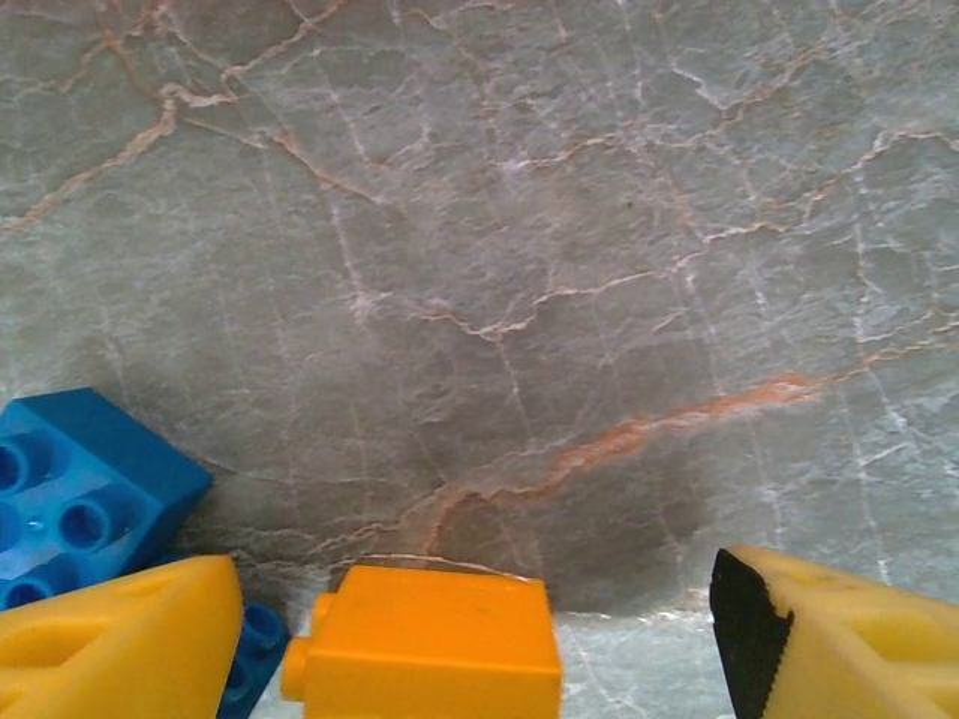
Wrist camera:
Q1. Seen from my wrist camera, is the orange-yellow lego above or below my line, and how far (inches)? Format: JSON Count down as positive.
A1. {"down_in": 0.3}

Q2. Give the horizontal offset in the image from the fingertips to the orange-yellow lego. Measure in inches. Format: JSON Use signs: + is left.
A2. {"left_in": 0.3}

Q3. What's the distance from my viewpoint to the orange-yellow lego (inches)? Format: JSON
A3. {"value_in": 3.6}

